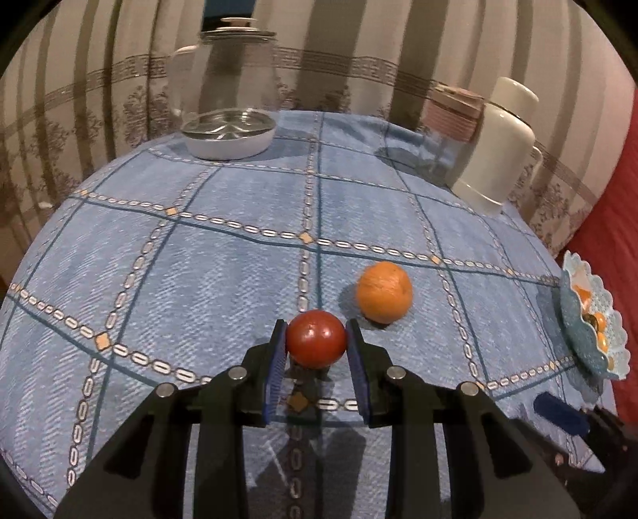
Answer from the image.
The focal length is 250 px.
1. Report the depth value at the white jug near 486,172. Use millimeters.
312 millimeters, roughly.
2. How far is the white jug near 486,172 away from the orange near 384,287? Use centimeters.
approx 33.4 centimeters
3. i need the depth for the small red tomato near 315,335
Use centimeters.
Maybe 10.8 centimeters.
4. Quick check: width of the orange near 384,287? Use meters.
Approximately 0.037 meters.
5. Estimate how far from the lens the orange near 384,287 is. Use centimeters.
Depth: 14.5 centimeters.
